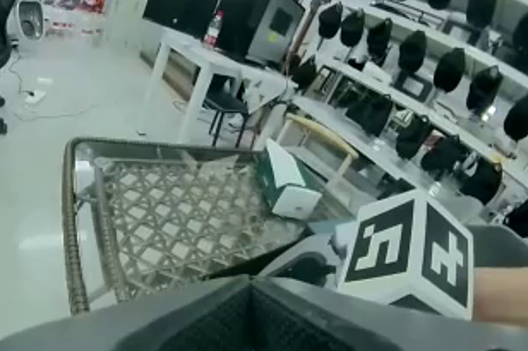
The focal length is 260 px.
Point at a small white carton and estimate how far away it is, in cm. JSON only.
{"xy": [290, 184], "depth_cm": 48.1}
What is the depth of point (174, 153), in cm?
55.4
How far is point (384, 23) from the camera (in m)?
1.334
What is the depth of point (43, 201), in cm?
100.6
